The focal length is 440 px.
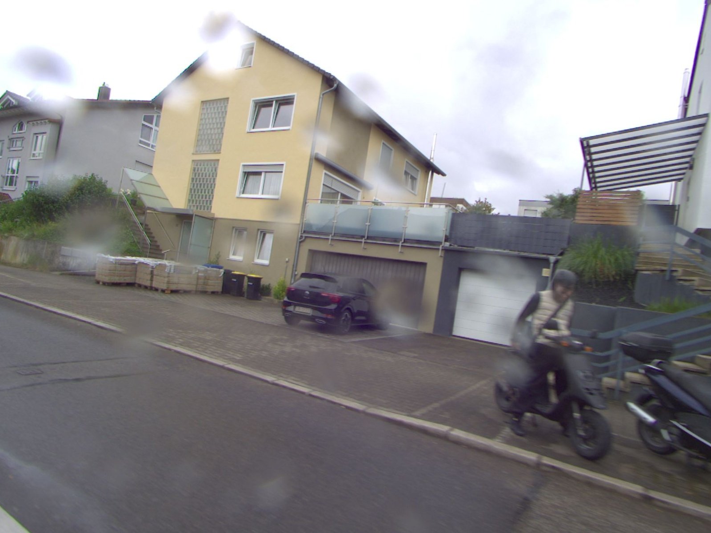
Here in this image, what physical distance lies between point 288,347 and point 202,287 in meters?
8.77

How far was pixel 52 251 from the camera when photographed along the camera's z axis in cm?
1770

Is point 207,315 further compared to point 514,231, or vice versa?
point 514,231

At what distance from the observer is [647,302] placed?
30.2 ft

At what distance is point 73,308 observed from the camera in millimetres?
9742

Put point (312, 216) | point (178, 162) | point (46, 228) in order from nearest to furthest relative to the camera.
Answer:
point (312, 216) → point (46, 228) → point (178, 162)

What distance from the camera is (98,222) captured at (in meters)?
20.4

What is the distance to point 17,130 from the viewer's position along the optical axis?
32.2 meters

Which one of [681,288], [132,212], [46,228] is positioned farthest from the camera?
[132,212]

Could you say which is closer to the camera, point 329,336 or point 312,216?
point 329,336

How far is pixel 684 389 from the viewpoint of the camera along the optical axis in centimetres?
430

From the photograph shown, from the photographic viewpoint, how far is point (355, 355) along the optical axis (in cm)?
850

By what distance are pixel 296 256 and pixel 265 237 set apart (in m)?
2.30

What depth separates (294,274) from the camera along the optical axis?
16884mm

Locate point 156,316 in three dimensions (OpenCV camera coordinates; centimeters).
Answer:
(-465, 111, 1025)

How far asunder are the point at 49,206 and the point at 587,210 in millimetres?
21503

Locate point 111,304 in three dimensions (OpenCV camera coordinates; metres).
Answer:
(-6.29, 0.94, 11.33)

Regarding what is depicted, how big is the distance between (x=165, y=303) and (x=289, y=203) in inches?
257

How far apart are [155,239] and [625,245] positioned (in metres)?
19.9

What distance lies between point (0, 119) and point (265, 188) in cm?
2837

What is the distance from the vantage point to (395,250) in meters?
15.0

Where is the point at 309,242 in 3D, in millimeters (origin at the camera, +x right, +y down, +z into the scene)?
(-1780, -901, 16983)

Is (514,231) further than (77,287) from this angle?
No
